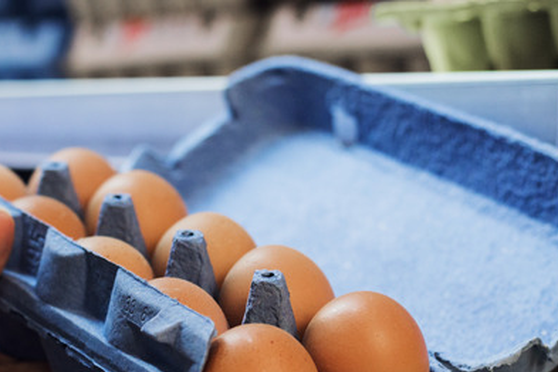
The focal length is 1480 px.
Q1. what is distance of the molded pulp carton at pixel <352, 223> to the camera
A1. Approx. 61.9 centimeters

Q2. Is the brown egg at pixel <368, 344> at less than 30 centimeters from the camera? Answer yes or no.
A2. No

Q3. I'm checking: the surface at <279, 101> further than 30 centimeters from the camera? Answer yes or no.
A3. Yes

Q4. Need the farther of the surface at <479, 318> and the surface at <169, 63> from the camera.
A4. The surface at <169, 63>

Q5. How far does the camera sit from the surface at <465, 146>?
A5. Approx. 60.8 centimeters

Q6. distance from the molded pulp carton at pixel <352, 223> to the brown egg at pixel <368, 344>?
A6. Approx. 14.1 centimeters

